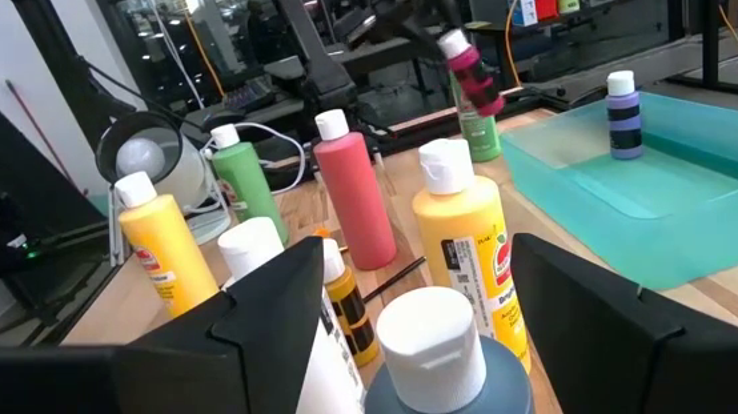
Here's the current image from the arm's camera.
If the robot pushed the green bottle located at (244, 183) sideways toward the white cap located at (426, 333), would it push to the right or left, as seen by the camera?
Right.
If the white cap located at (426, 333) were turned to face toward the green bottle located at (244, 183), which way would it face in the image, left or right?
Left.
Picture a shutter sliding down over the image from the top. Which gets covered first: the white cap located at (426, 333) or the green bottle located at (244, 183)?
The green bottle.
